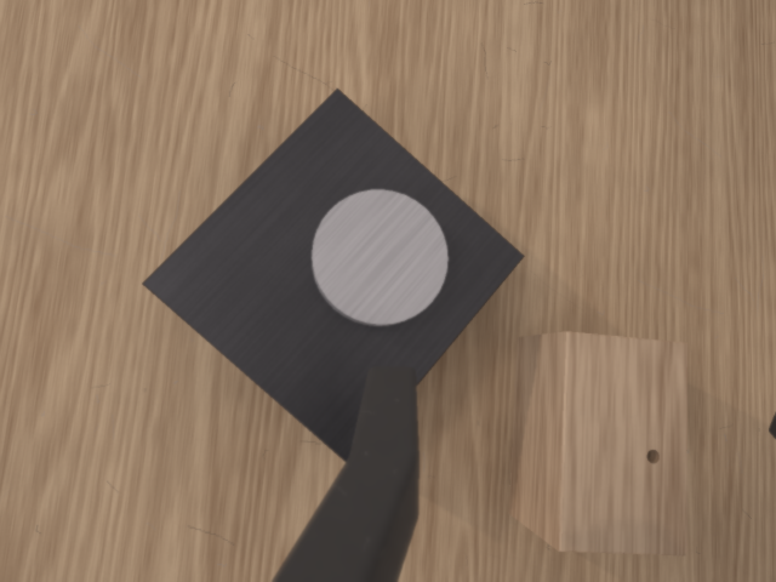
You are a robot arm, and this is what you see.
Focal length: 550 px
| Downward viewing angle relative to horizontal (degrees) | 79 degrees |
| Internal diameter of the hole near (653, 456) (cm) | 0.4 centimeters |
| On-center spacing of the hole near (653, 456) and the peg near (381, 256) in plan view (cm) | 10.1 centimeters |
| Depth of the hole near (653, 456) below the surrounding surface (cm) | 0.4 centimeters |
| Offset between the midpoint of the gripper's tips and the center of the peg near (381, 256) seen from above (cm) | 5.6 centimeters |
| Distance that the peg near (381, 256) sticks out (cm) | 0.8 centimeters |
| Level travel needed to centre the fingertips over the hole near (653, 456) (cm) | 4.6 centimeters |
